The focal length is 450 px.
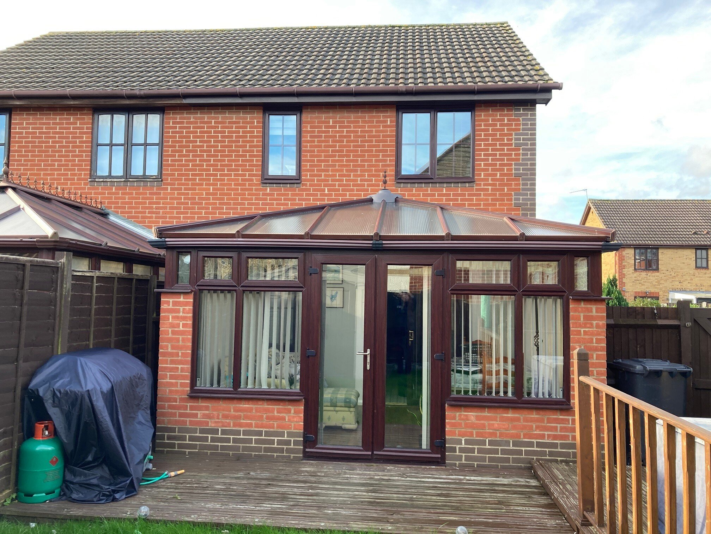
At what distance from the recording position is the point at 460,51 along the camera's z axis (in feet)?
31.3

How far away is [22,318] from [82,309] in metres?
0.81

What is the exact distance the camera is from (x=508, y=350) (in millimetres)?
5305

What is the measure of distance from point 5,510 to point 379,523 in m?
3.36

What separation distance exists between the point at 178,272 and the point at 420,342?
3.06m

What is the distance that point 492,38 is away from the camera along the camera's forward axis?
10211mm

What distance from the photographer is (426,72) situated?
8.41 meters

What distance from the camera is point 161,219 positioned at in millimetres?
8383

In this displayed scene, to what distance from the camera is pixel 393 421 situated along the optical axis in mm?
5301

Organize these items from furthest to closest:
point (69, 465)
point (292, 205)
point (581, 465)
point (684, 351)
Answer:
point (292, 205)
point (684, 351)
point (69, 465)
point (581, 465)

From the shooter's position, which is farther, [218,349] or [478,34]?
[478,34]

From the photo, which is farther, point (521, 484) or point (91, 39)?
point (91, 39)

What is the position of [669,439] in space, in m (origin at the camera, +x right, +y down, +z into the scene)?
(1.80, 0.99, 2.61)

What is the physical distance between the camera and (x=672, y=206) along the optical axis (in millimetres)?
27781

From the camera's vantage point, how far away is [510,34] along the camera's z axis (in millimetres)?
10398

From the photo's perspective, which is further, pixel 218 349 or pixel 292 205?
pixel 292 205

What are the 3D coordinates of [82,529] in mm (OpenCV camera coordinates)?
(-2269, 2182, 3779)

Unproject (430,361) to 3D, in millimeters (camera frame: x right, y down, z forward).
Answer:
(875, 1107, 5336)

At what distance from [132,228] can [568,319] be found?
22.5ft

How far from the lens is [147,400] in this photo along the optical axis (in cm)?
508

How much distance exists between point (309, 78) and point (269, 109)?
0.93m

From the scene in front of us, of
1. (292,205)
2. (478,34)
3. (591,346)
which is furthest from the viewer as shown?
(478,34)

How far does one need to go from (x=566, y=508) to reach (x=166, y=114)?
28.1 feet
